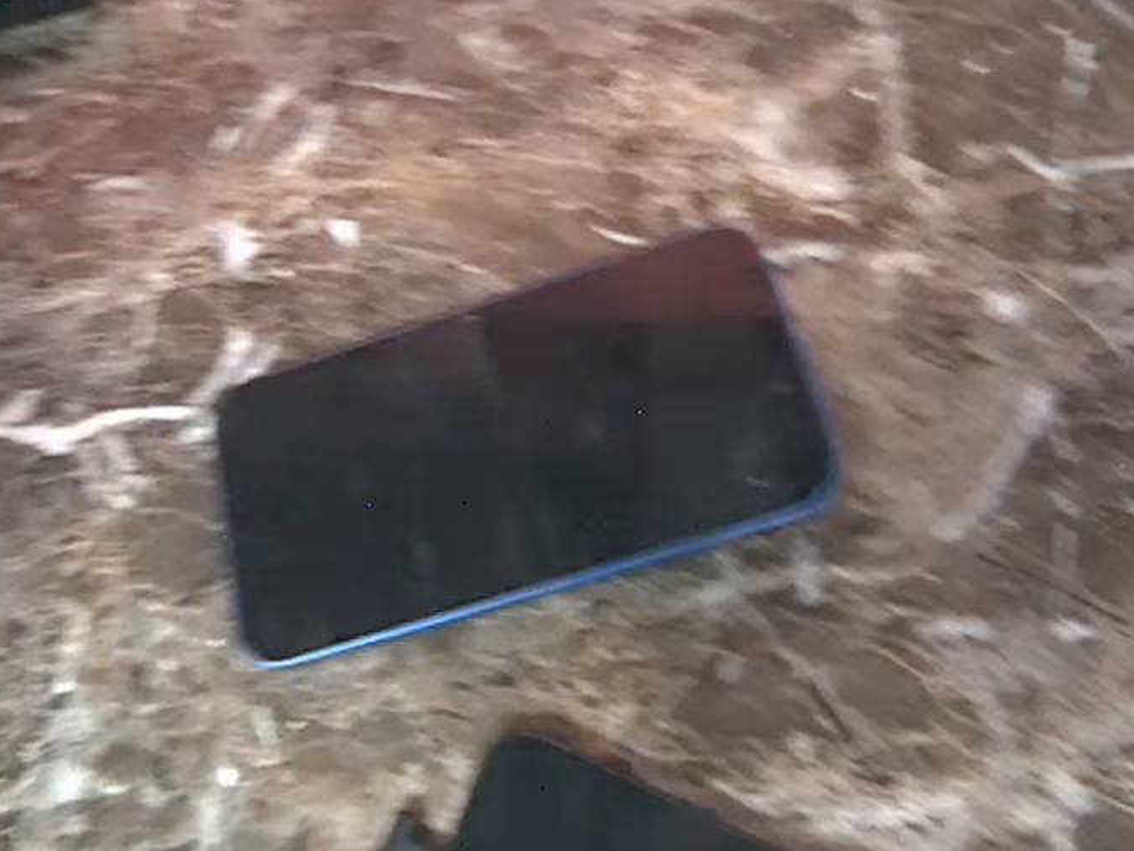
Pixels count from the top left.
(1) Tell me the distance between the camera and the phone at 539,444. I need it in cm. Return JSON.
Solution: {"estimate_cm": 27.3}
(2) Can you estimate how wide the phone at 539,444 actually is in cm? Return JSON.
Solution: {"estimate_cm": 6.9}
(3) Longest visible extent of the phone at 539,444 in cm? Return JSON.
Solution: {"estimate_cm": 14.4}
